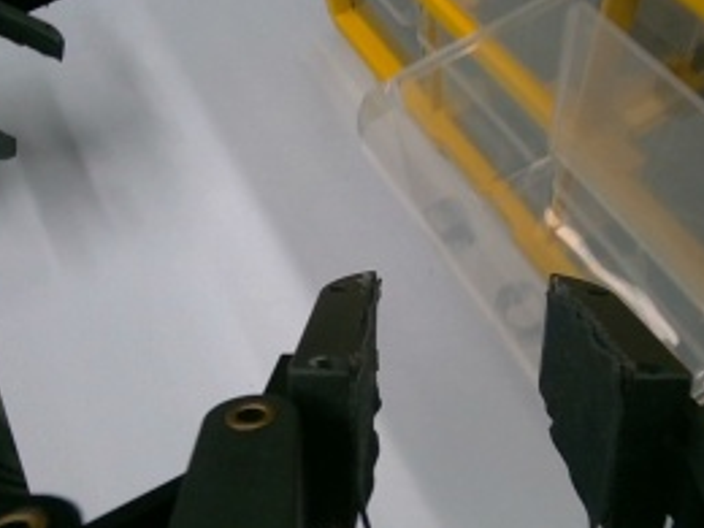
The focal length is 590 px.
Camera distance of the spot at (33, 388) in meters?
Looking through the camera, the spot at (33, 388) is about 0.370 m away.
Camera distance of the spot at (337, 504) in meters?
Looking through the camera, the spot at (337, 504) is about 0.077 m away.
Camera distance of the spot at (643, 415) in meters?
Looking through the camera, the spot at (643, 415) is about 0.070 m away.
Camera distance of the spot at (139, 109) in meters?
Looking through the camera, the spot at (139, 109) is about 0.471 m away.
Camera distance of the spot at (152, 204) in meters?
Looking through the camera, the spot at (152, 204) is about 0.423 m away.
